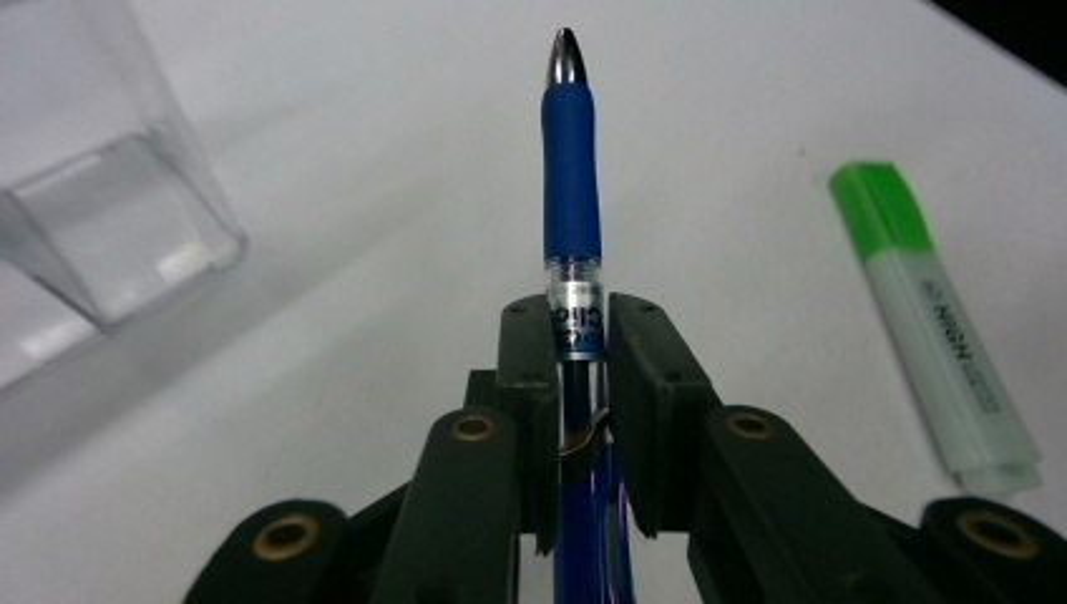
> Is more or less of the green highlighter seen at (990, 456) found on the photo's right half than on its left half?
more
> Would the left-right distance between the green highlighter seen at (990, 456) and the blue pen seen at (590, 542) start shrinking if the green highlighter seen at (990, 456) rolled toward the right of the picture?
no
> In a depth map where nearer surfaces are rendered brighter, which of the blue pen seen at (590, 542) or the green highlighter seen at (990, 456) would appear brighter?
the blue pen
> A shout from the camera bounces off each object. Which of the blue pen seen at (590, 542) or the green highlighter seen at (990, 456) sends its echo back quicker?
the blue pen
